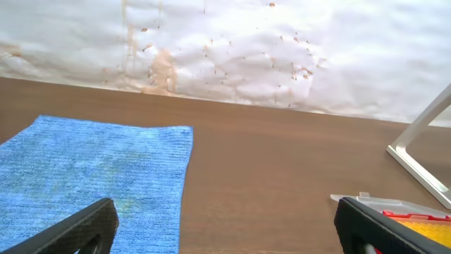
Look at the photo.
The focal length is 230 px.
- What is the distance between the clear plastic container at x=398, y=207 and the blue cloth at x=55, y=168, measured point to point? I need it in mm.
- ~528 mm
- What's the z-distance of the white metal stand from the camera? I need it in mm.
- ~484 mm
